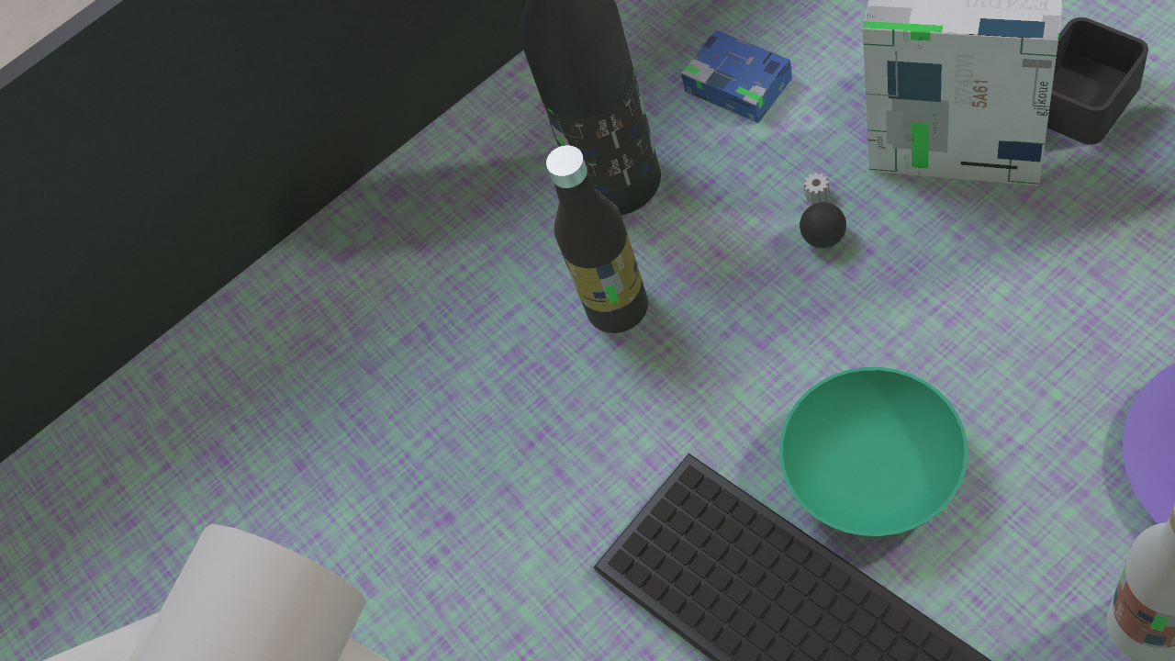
Estimate depth: the gear near x=816, y=188.

Around 1.311 m

If I'm looking through this camera, how far away is the bottle near x=596, y=246?

Around 1.182 m

From the gear near x=816, y=188, how far is the bin near x=1093, y=79?

Around 0.289 m

